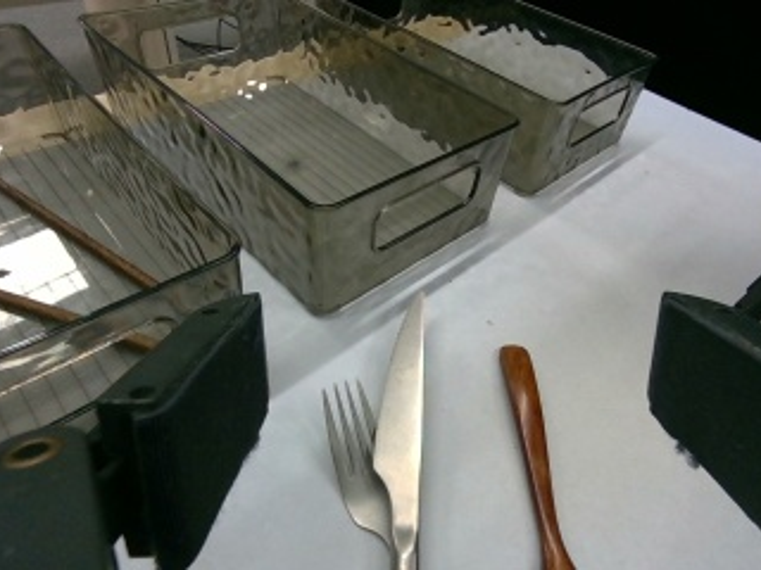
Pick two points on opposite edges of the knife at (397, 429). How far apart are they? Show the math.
Physical size ≈ 2.0 cm
Opposite edges: (377, 429), (422, 431)
Size in pixels = √((422 - 377)² + (431 - 429)²) = 45 px
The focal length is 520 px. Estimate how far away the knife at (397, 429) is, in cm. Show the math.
Distance from the camera = focal length · physical size / size in pixels = 520 · 2.0 / 45 = 23.1 cm
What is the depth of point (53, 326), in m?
0.254
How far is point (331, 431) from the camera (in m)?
0.231
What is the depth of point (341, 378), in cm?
25.8
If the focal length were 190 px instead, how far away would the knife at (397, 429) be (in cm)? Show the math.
Distance from the camera = focal length · physical size / size in pixels = 190 · 2.0 / 45 = 8.4 cm
